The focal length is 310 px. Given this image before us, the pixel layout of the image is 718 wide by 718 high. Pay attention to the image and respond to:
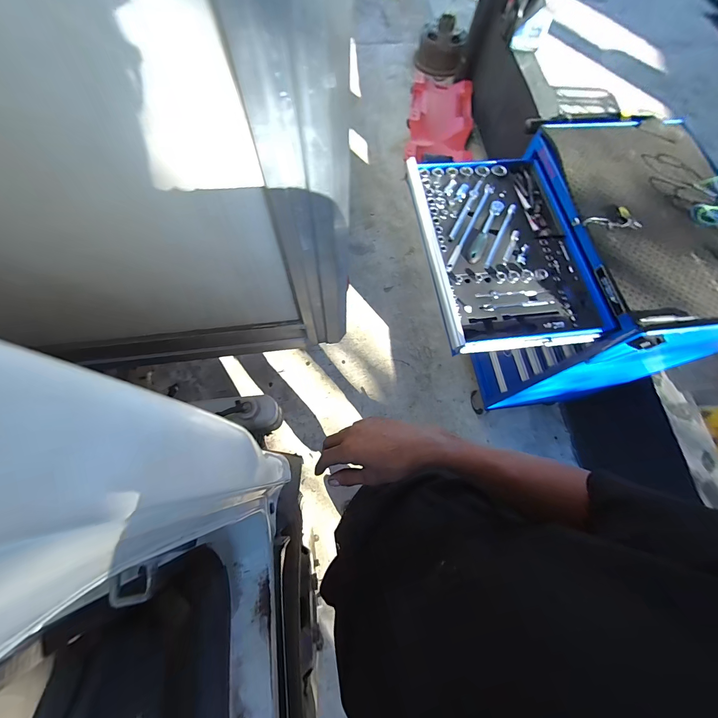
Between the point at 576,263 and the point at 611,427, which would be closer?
the point at 576,263

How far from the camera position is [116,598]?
23.4 cm

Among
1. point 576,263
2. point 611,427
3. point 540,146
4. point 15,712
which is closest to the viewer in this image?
point 15,712

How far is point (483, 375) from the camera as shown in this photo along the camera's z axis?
140.0cm

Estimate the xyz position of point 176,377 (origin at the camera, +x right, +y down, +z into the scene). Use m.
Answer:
(-0.969, 0.097, 1.620)

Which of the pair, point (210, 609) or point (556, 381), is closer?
point (210, 609)

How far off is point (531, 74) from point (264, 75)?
2.653 m

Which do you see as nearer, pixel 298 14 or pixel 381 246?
pixel 298 14

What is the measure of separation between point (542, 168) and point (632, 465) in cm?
122.8

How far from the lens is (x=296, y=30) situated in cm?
23.2

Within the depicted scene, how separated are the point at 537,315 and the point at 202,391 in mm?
1589

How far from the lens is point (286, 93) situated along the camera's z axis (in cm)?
27.1

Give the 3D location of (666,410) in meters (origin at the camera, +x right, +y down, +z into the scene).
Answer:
(1.142, 0.191, 1.134)

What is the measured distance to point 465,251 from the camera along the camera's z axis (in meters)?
0.830

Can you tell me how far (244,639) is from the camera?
0.498m

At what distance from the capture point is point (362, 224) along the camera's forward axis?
200.0cm

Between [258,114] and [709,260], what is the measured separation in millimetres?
1176

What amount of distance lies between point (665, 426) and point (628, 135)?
983 millimetres

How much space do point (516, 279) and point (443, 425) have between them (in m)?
1.020

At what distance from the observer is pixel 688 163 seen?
660 mm

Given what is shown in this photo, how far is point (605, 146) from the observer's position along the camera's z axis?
2.689ft

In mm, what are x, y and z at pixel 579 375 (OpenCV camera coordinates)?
(855, 65, 1184)

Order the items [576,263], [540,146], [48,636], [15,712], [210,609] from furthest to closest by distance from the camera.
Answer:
1. [540,146]
2. [576,263]
3. [210,609]
4. [15,712]
5. [48,636]
